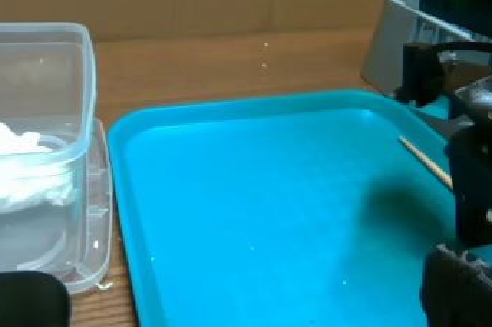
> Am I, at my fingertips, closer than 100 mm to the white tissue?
no
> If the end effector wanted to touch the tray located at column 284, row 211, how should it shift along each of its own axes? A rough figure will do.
63 mm right / 163 mm down / 210 mm forward
